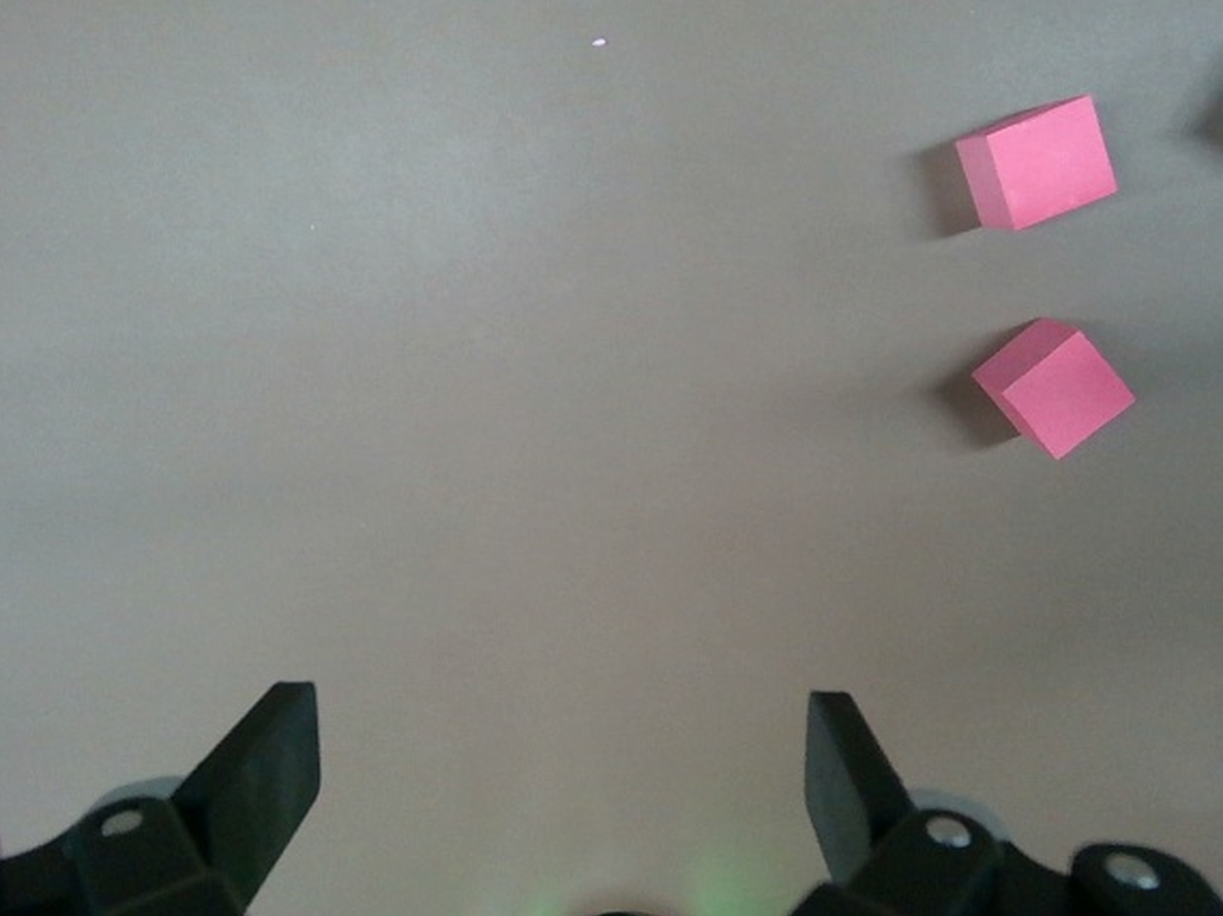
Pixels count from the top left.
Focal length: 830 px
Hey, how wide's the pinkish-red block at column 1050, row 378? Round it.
Probably around 0.06 m.
